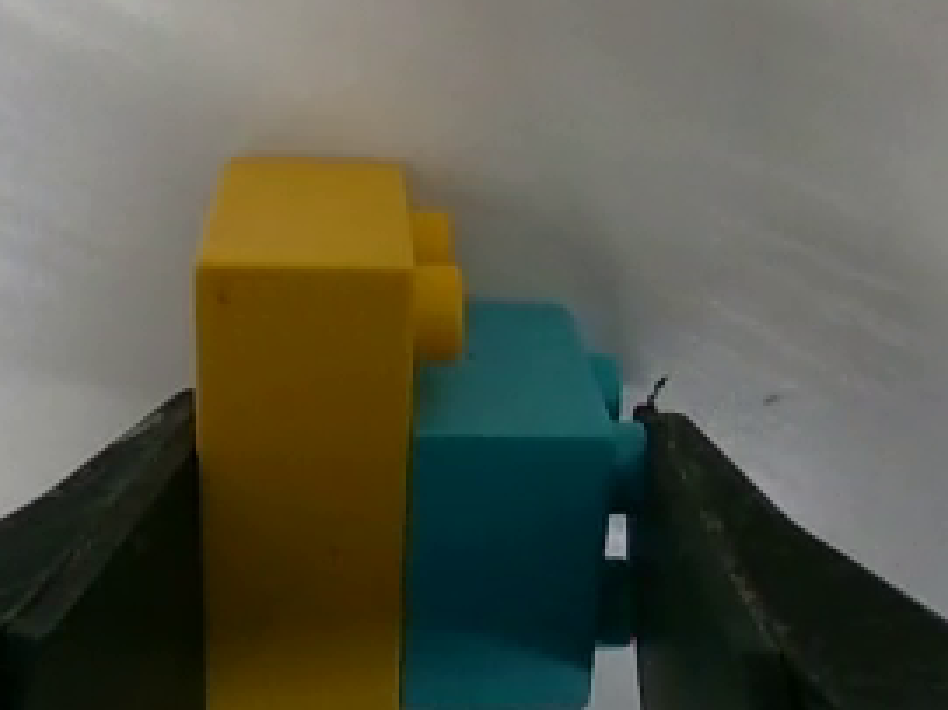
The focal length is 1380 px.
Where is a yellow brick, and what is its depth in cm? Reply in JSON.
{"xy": [316, 295], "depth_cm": 11.8}
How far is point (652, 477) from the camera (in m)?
0.127
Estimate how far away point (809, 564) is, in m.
0.097
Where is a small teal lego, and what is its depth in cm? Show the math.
Location: (526, 459)
Opposite edges: (412, 505), (608, 514)
Apparent size = √((608 - 412)² + (514 - 505)²) = 196 px
Real size ≈ 1.8 cm
Distance = focal length × real size / apparent size = 1380 × 1.8 / 196 = 12.7 cm
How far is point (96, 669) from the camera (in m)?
0.099
